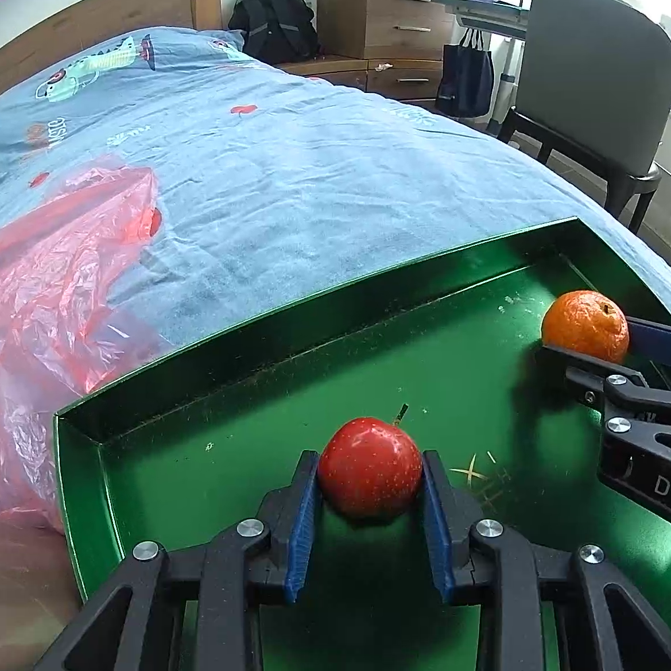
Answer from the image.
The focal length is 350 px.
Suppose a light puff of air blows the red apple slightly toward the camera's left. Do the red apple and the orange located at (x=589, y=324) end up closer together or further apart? further apart
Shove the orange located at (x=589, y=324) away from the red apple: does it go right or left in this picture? right
